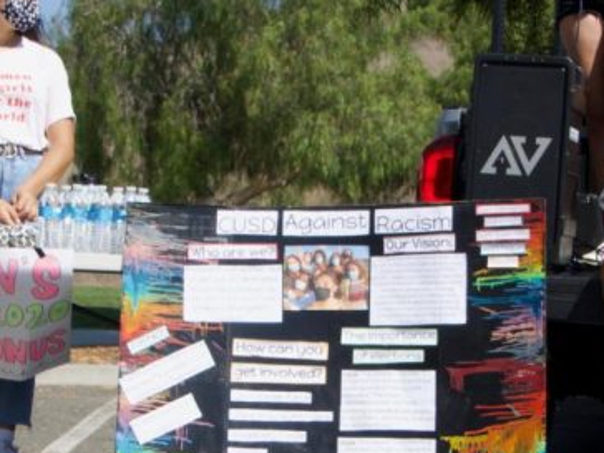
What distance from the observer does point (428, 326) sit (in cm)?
602

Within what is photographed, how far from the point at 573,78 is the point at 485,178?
552mm

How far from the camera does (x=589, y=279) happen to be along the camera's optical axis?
6034mm

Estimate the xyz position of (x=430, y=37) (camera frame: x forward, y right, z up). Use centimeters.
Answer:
(4447, 311, 457)

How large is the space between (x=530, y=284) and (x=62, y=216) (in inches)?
415

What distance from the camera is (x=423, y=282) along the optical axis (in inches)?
237

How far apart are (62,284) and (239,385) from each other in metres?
0.81

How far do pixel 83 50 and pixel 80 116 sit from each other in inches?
57.4

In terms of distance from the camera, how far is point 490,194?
6221 millimetres

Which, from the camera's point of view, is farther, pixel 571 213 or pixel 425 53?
pixel 425 53

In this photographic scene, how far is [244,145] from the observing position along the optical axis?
40.3 m

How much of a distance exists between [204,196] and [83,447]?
1245 inches

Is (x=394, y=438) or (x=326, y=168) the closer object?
(x=394, y=438)

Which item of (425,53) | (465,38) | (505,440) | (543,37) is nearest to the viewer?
(505,440)

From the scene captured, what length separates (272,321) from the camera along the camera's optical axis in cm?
610

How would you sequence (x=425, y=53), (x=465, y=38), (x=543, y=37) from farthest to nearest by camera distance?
1. (x=425, y=53)
2. (x=465, y=38)
3. (x=543, y=37)

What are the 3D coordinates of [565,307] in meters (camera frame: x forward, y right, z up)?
(6.04, 0.86, -0.27)

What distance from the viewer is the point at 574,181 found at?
255 inches

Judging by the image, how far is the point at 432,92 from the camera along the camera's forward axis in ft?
138

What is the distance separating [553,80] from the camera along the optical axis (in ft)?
20.2

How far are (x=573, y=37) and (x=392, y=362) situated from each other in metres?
1.57

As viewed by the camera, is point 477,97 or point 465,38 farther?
point 465,38

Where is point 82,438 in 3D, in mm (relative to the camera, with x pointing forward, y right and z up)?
(8732, -1037, -1001)
